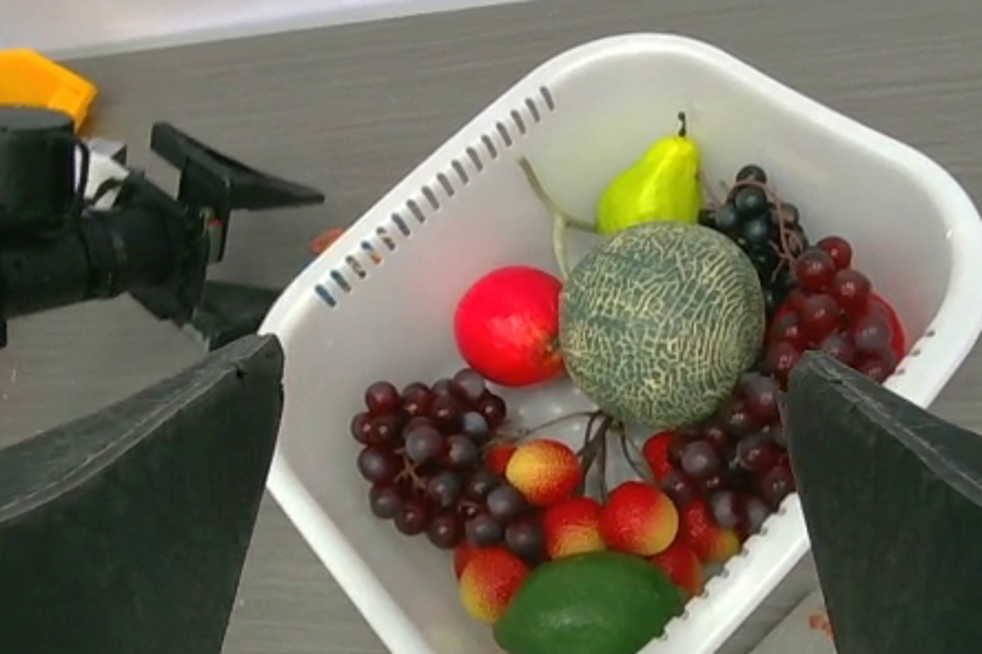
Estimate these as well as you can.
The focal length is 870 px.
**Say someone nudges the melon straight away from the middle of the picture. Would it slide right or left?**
right

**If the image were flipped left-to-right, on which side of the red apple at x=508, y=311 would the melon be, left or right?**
left

